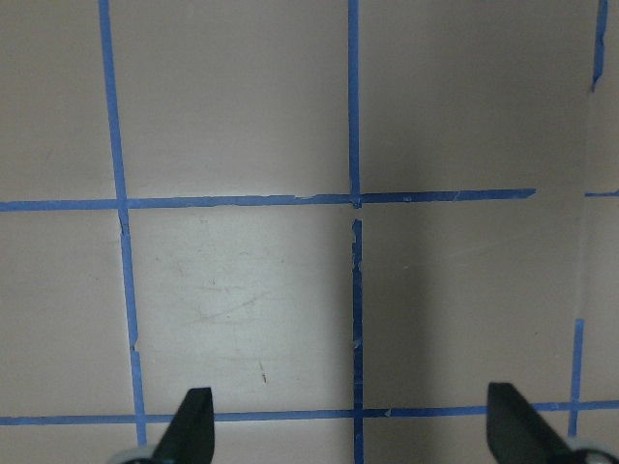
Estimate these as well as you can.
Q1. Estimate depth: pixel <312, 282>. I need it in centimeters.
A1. About 47.9 centimeters.

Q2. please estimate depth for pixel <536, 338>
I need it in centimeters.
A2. About 49.4 centimeters.

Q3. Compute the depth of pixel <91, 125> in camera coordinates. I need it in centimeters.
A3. About 44.5 centimeters.

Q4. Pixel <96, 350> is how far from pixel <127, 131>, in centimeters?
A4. About 23.7 centimeters.

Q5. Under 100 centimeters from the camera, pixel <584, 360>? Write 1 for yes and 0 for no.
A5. 1

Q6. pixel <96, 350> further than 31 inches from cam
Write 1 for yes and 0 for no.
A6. 0

